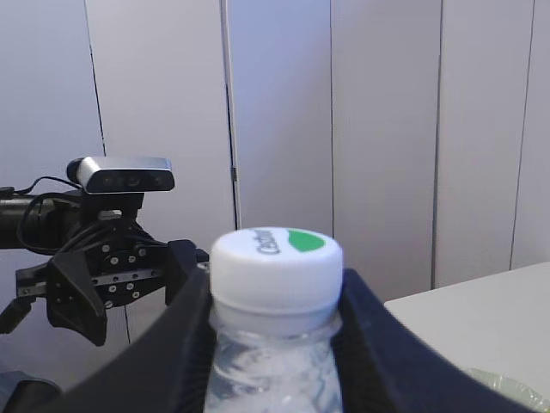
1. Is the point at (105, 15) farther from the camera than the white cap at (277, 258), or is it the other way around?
The point at (105, 15)
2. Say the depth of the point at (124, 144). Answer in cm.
129.4 cm
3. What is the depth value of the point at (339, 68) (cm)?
148.1 cm
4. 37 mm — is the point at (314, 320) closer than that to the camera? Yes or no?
No
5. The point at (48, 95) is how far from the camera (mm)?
1203 mm
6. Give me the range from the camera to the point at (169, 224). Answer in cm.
137.4 cm
